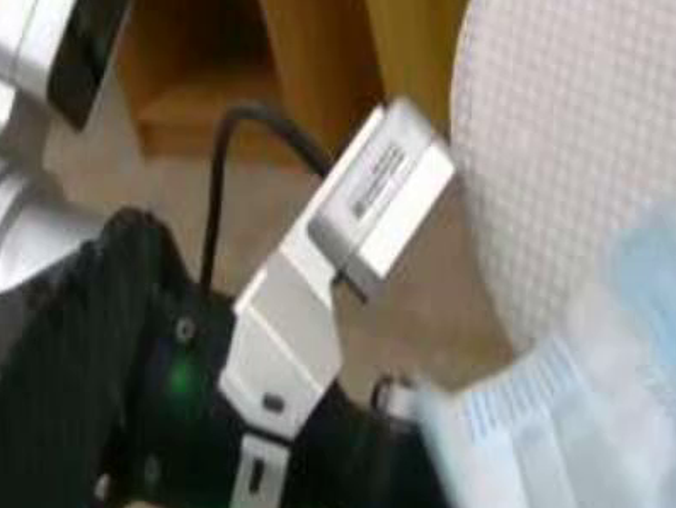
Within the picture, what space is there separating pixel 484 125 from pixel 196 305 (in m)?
0.090

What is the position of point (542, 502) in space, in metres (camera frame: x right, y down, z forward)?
(0.045, 0.041, 0.179)

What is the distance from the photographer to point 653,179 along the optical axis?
8.47 inches

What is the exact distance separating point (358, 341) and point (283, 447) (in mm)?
763

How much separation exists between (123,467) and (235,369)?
0.035 meters

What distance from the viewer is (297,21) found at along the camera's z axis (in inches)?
49.02

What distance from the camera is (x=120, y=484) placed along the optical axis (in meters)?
0.226

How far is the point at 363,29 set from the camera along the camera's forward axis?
136.7cm

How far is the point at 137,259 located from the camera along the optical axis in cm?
12.3

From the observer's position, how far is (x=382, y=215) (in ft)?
0.769

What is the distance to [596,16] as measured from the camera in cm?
22.7

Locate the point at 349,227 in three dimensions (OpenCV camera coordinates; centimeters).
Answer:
(0.4, -0.6, 23.4)

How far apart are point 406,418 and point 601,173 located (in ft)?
0.241

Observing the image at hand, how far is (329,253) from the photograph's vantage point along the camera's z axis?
9.29 inches

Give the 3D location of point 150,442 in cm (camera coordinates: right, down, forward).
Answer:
(-4.6, 3.6, 21.7)

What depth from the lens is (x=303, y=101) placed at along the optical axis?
1267mm

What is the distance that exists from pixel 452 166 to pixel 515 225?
22 millimetres
